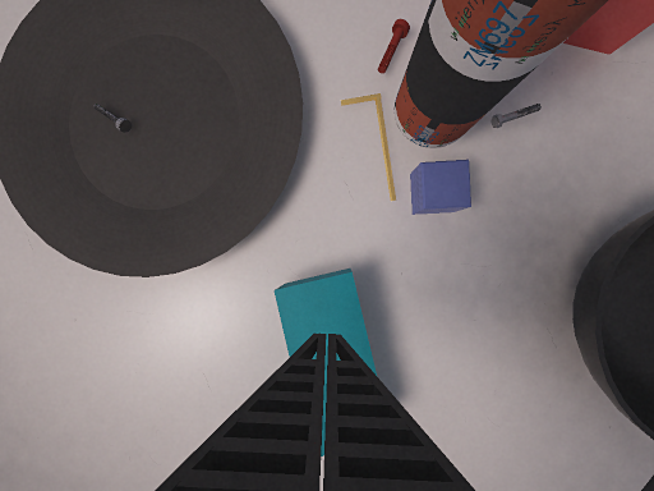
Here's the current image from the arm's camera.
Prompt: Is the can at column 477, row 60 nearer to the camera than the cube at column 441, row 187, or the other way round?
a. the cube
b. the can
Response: b. the can

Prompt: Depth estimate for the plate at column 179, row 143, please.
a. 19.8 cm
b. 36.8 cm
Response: a. 19.8 cm

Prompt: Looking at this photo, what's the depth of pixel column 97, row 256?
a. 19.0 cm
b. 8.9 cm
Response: a. 19.0 cm

